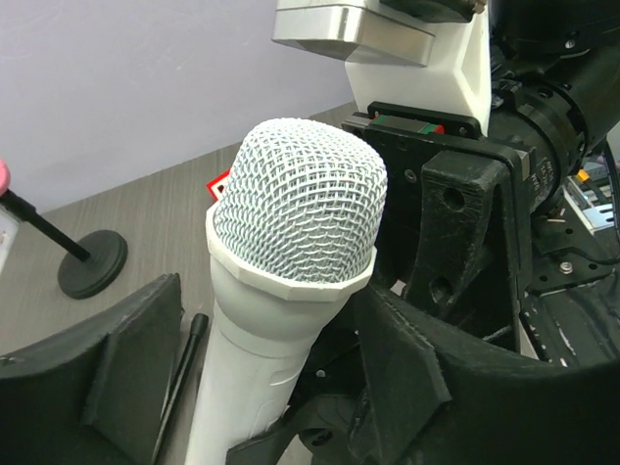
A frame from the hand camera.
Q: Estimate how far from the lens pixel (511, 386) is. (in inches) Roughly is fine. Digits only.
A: 2
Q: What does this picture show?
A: A close-up from a gripper's camera shows a white microphone with a mesh head beside black robotic equipment, with a grey wood-look surface and a pale wall behind.
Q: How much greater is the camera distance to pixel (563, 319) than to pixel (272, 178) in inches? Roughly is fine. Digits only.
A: 11
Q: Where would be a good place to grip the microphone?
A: Around its smooth handle, below the mesh head.
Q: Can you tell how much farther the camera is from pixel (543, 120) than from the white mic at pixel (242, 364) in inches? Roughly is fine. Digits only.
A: 2
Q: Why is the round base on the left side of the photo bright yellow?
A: The round base on the left is black, not yellow.
